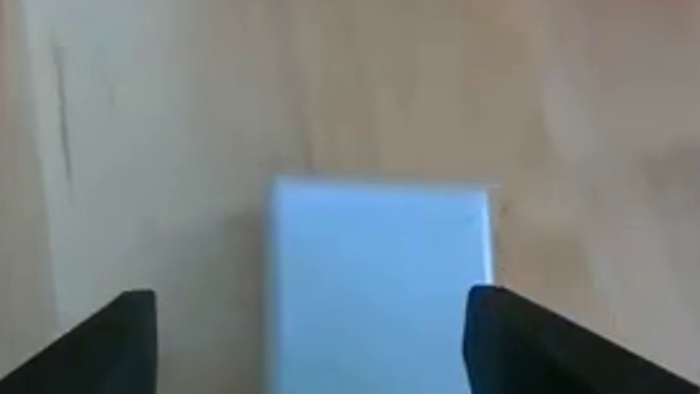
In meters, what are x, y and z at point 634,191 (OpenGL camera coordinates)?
(0.051, 0.001, -0.160)

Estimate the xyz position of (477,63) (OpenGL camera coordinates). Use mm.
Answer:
(23, 25, -161)

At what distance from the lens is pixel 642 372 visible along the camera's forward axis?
83 mm

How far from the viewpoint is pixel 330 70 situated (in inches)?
6.11

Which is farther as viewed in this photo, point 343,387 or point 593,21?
point 593,21

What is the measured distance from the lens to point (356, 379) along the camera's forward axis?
0.118 metres

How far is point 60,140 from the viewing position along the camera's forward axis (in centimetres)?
14.2

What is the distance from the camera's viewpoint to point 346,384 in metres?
0.118

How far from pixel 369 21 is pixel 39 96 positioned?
0.204 feet

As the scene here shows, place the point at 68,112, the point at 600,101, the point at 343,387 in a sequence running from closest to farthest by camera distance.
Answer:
the point at 343,387
the point at 68,112
the point at 600,101

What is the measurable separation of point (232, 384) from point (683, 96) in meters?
0.101

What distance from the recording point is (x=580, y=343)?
0.090 m

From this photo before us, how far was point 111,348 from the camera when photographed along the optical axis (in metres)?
0.083

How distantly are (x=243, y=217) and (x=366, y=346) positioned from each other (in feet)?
0.121

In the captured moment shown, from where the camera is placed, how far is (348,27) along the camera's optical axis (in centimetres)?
15.9

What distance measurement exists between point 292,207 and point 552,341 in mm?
45

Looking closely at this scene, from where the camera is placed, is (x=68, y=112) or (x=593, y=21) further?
(x=593, y=21)

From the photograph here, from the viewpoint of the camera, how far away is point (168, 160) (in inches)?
5.69

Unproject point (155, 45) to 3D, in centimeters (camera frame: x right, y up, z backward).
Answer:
(-3.6, 2.8, -15.0)

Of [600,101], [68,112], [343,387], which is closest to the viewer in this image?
[343,387]

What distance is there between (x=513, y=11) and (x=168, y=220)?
77mm

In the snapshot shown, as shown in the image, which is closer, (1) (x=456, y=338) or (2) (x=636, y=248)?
(1) (x=456, y=338)

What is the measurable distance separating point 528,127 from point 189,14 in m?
0.066
